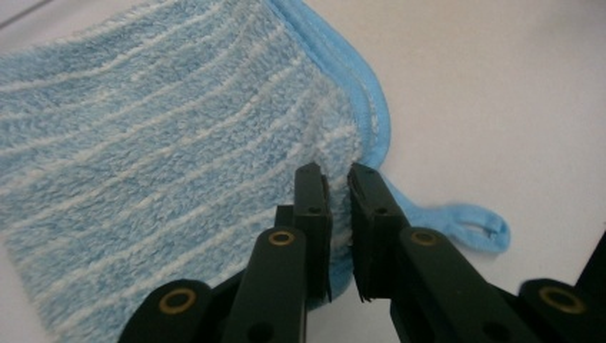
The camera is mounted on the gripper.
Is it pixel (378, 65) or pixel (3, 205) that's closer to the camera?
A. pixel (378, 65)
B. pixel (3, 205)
B
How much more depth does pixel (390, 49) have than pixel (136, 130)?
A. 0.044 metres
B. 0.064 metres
A
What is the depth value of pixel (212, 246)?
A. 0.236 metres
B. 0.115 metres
B
